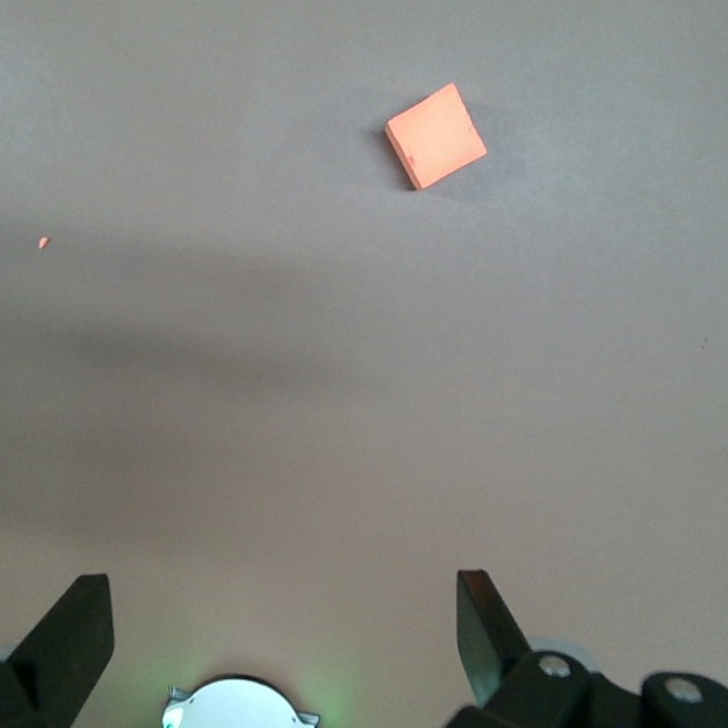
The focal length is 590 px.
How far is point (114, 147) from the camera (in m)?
0.55
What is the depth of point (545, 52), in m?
0.51
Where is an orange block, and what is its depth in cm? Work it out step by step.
Position in the image: (436, 140)
Endpoints: (399, 156), (469, 118)
Size in pixels = sqrt((469 - 399)**2 + (156 - 118)**2) = 80 px
Real size ~ 6.5 cm
Depth = focal length * real size / size in pixels = 590 * 6.5 / 80 = 47.9 cm
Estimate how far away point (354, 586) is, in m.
0.66
